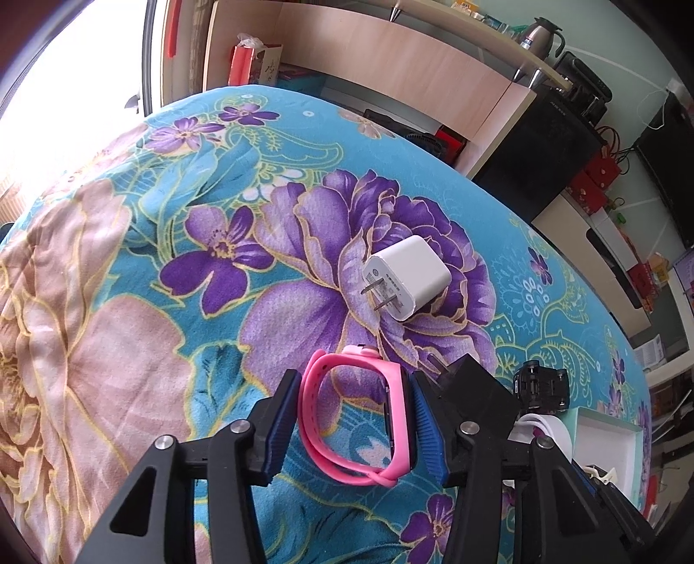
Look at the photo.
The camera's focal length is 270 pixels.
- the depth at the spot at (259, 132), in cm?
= 20.7
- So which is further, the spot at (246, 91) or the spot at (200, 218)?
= spot at (246, 91)
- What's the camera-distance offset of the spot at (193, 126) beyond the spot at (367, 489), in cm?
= 7.3
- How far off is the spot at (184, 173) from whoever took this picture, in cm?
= 15.5
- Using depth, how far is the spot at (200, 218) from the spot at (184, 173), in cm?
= 5.7
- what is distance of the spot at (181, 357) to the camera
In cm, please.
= 11.1
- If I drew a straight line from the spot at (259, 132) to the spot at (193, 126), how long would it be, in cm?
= 7.1
